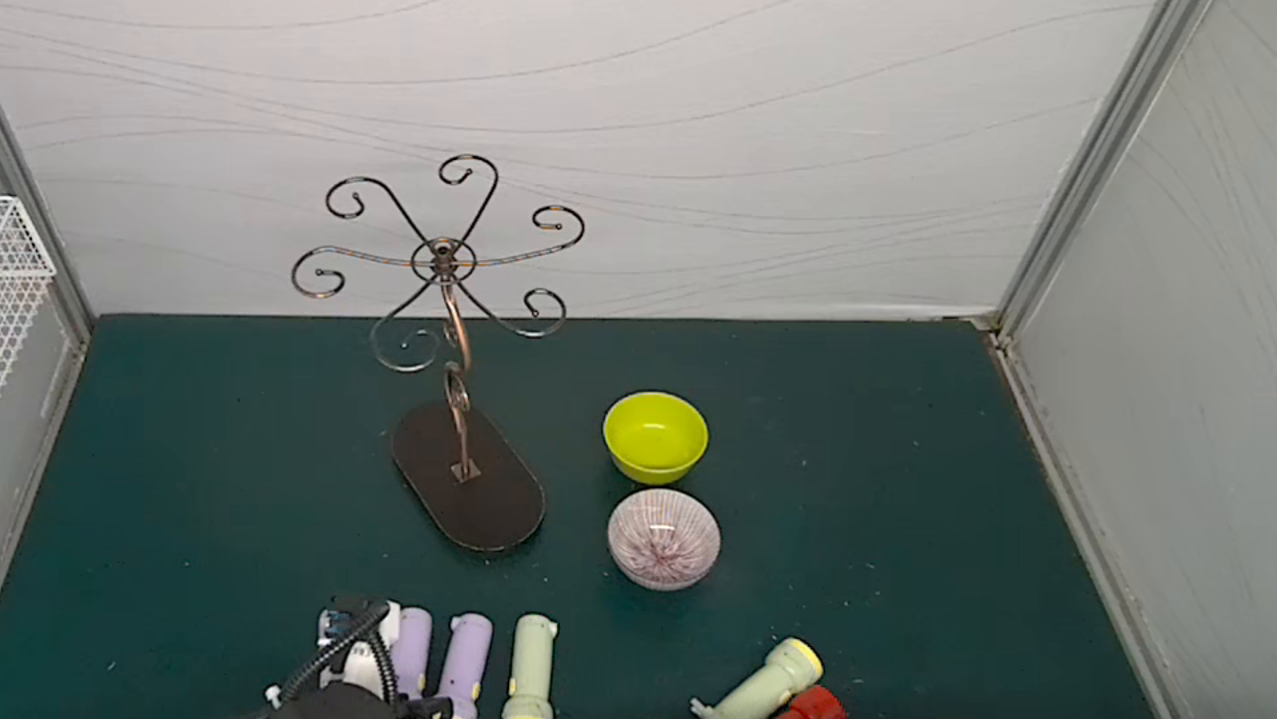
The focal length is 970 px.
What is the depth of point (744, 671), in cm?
92.7
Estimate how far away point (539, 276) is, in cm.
83.5
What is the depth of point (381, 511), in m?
1.071
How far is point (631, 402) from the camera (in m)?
1.096
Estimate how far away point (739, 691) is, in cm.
89.9
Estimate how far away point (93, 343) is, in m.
1.227
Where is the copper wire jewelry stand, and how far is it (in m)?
(443, 256), 0.840 m
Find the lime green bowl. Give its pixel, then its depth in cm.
(655, 438), 110.1 cm
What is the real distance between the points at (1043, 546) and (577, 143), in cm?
67.1
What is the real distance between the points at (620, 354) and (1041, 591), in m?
0.531
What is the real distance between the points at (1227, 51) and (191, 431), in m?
1.126
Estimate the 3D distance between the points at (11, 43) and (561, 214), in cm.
58.6
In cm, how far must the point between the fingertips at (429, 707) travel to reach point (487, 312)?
31.7
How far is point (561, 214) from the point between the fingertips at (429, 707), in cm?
43.3
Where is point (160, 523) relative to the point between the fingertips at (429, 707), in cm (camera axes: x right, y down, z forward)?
-31.1, -11.0, 28.3
